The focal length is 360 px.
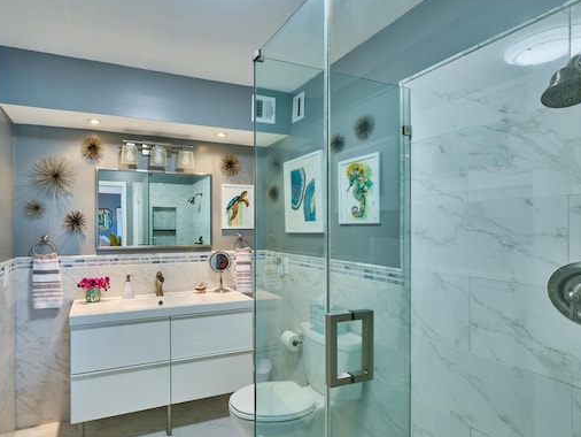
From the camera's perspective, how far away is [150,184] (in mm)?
2736

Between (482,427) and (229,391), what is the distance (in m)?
1.75

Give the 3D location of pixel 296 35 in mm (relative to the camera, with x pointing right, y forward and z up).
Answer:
(23, 1555, 775)

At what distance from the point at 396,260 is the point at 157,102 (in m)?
1.90

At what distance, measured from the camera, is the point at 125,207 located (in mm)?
2648

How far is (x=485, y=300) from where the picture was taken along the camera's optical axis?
127cm

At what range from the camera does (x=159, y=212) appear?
2.77 meters

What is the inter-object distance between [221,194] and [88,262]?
1131 mm

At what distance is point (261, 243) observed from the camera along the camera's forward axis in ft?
5.80

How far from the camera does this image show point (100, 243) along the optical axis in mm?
2563

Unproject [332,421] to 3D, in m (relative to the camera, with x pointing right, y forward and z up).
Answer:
(0.16, 1.40, -0.79)

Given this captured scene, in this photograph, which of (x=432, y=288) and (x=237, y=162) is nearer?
(x=432, y=288)

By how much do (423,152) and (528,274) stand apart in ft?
1.91

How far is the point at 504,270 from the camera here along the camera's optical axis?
1202 mm

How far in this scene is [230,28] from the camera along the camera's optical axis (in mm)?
1975

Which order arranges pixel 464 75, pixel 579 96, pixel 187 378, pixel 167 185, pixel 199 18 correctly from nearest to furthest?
pixel 579 96
pixel 464 75
pixel 199 18
pixel 187 378
pixel 167 185

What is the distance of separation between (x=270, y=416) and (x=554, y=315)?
1190 mm

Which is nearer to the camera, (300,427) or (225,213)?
(300,427)

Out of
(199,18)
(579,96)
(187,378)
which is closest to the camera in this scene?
(579,96)

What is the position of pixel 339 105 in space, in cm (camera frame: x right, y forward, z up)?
(19, 145, 44)

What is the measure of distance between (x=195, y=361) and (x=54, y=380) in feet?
3.33

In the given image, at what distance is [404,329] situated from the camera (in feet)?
5.09

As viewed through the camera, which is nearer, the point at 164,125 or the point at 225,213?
the point at 164,125
